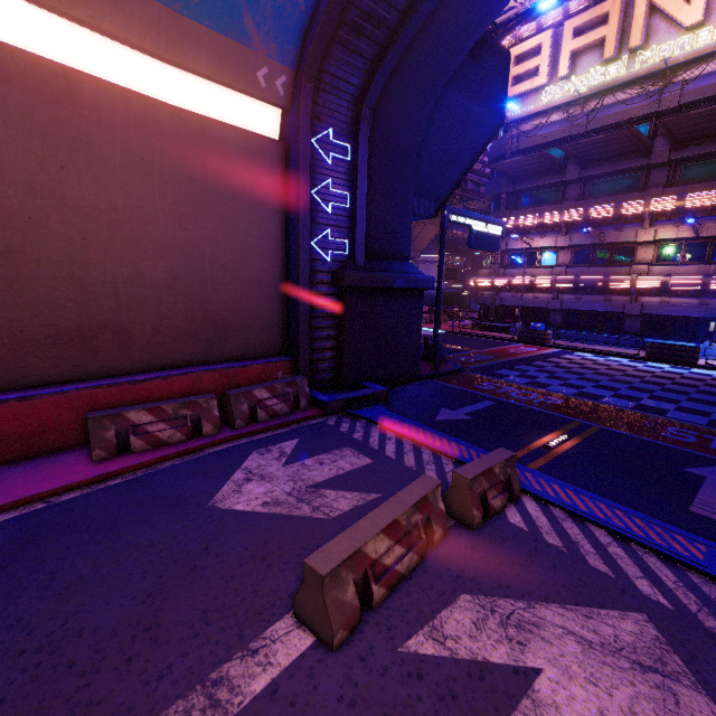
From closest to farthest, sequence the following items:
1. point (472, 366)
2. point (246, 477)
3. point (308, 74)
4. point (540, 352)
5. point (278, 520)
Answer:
point (278, 520)
point (246, 477)
point (308, 74)
point (472, 366)
point (540, 352)

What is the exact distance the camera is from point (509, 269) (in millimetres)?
30453

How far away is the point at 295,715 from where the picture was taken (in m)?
3.11

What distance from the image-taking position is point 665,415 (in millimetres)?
11227

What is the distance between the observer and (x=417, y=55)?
1070 cm

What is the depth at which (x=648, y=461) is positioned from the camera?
807 centimetres

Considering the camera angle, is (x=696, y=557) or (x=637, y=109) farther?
(x=637, y=109)

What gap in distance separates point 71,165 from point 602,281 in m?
28.4

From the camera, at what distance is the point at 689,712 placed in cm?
322

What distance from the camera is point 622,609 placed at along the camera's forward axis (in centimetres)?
426

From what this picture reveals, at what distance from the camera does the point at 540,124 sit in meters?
27.2

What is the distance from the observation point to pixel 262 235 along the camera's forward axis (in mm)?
10453

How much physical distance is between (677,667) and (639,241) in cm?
2715

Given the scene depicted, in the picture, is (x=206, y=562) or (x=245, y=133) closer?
(x=206, y=562)

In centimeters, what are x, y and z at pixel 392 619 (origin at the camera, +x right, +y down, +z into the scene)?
(38, 294, 404)

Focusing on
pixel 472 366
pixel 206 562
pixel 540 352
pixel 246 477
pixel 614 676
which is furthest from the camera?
pixel 540 352

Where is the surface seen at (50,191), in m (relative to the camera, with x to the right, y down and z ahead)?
(-6.12, -3.31, 7.13)

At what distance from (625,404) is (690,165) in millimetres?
19782

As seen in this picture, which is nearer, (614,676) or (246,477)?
(614,676)

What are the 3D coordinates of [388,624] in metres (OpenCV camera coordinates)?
(0.34, 2.96, 3.97)

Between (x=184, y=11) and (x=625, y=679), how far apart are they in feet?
42.9

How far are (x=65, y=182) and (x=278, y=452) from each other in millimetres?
7057

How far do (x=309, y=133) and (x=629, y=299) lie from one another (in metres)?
24.4
